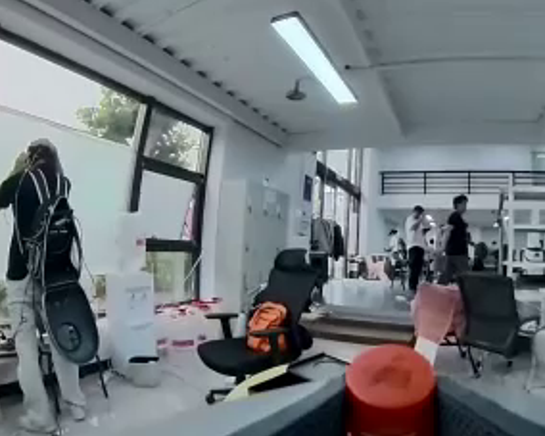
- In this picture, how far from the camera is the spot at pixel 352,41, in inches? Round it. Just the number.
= 79
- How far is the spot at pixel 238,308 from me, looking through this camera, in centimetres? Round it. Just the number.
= 326
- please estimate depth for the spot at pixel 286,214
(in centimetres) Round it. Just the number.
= 400
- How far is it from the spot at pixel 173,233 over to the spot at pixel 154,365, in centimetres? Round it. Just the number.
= 164
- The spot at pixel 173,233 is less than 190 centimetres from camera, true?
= no
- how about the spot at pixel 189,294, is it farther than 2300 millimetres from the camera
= yes
